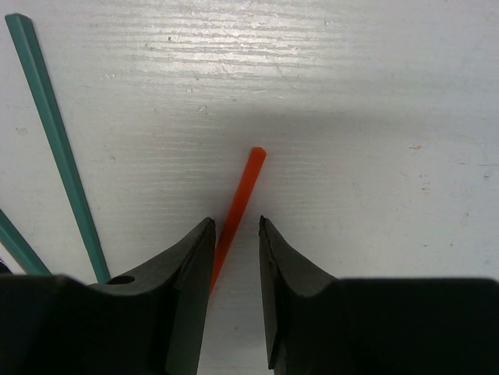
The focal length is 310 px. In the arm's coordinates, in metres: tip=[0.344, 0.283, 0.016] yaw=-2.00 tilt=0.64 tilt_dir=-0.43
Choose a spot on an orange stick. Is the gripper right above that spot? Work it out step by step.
Orange stick: pixel (242, 187)
Going straight down, the gripper lands at: (236, 224)
Error right in the picture ≈ 0.002 m
Error up in the picture ≈ 0.020 m
Picture right, in the arm's axes = (cos(yaw), sin(yaw)) = (cos(-2.00), sin(-2.00)) = (-0.416, -0.909)
Picture up, in the arm's axes = (-sin(yaw), cos(yaw)) = (0.909, -0.416)
Move = error right · picture right + error up · picture up = 0.002 · (-0.416, -0.909) + 0.020 · (0.909, -0.416) = (0.017, -0.010) m
New position = tip + move = (0.344, 0.283) + (0.017, -0.010) = (0.361, 0.273) m
Length of the move = √(0.017² + (-0.010)²) = 0.01972 m
Lined up (within 0.02 m)? 0.01972 < 0.02, so yes
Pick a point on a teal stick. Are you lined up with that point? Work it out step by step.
Teal stick: pixel (54, 141)
Going straight down, the gripper lands at: (236, 224)
Error right in the picture ≈ -0.083 m
Error up in the picture ≈ 0.041 m
Picture right, in the arm's axes = (cos(yaw), sin(yaw)) = (cos(-2.00), sin(-2.00)) = (-0.416, -0.909)
Picture up, in the arm's axes = (-sin(yaw), cos(yaw)) = (0.909, -0.416)
Move = error right · picture right + error up · picture up = -0.083 · (-0.416, -0.909) + 0.041 · (0.909, -0.416) = (0.072, 0.058) m
New position = tip + move = (0.344, 0.283) + (0.072, 0.058) = (0.416, 0.341) m
Length of the move = √(0.072² + 0.058²) = 0.092 m
Lined up (within 0.02 m)? 0.092 ≥ 0.02, so no
